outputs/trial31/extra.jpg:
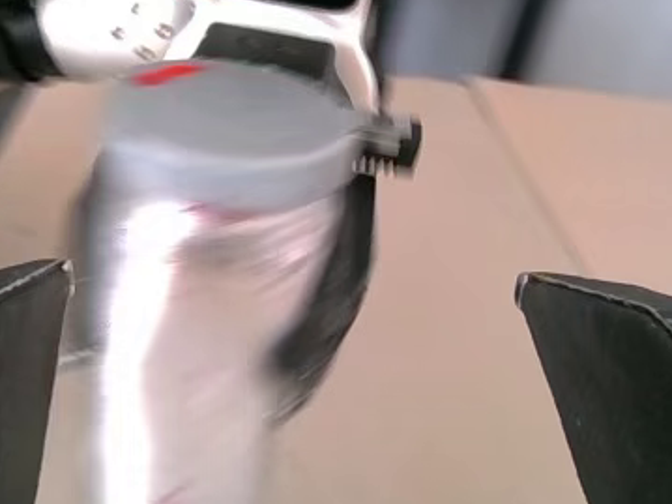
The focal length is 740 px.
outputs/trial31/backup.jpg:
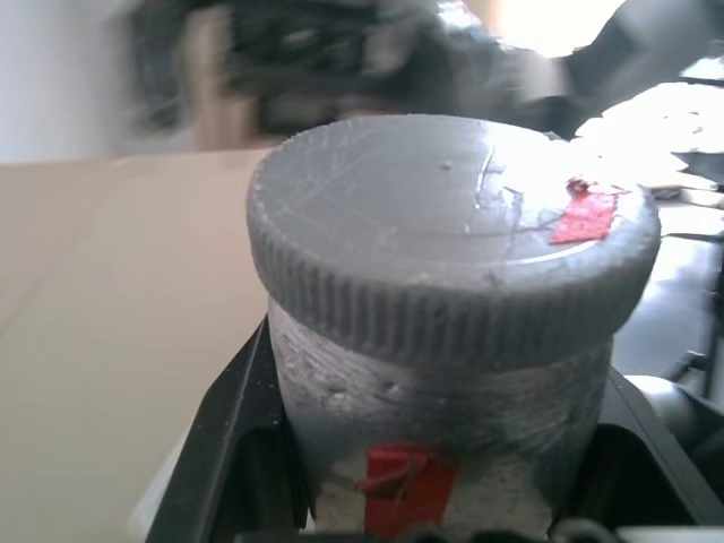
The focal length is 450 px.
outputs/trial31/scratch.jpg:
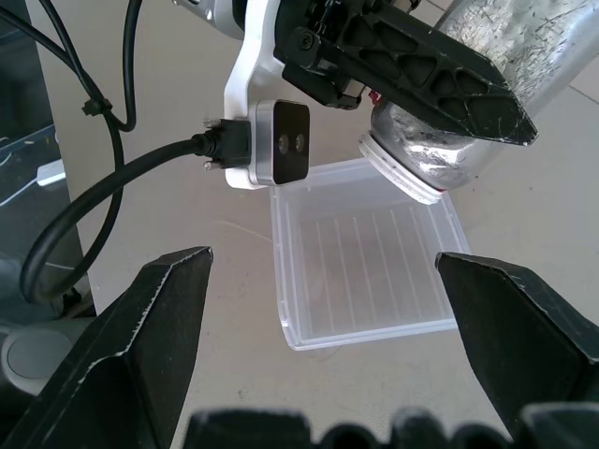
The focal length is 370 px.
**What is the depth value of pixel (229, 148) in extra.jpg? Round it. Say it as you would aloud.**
twelve centimetres

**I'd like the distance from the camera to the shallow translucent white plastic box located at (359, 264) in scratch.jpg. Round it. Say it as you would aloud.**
twenty-five centimetres

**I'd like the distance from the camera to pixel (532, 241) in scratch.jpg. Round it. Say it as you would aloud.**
twenty-four centimetres

